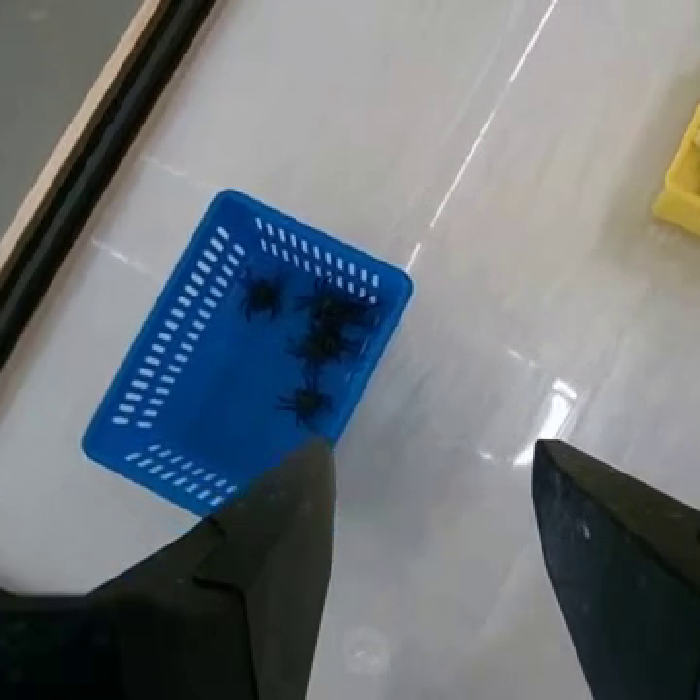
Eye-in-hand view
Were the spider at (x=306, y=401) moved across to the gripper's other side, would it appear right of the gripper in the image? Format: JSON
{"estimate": "yes"}
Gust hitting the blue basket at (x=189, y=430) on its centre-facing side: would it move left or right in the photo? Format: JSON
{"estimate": "left"}
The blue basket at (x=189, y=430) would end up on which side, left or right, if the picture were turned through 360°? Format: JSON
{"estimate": "left"}
